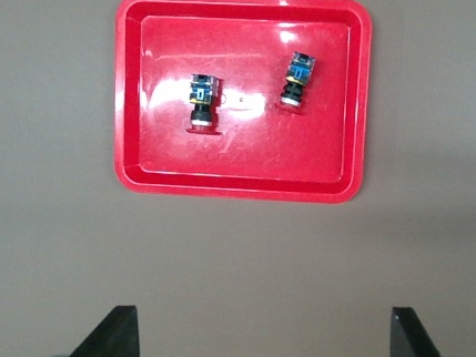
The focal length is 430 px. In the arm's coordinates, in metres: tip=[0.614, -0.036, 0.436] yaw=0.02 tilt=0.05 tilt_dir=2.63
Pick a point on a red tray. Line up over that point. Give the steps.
Red tray: at (270, 152)
Going straight down, the gripper lands at: (297, 197)
Error right in the image ≈ -0.037 m
Error up in the image ≈ 0.061 m
Image right, in the arm's axes = (cos(yaw), sin(yaw)) = (cos(0.02), sin(0.02)) = (1.000, 0.020)
Image up, in the arm's axes = (-sin(yaw), cos(yaw)) = (-0.020, 1.000)
Move = error right × image right + error up × image up = -0.037 × (1.000, 0.020) + 0.061 × (-0.020, 1.000) = (-0.038, 0.060) m
Target = tip + move = (0.614, -0.036) + (-0.038, 0.060) = (0.576, 0.024) m
Distance to move = √((-0.038)² + 0.060²) = 0.071 m
Lined up to begin with (within 0.02 m)? 0.071 ≥ 0.02, so no
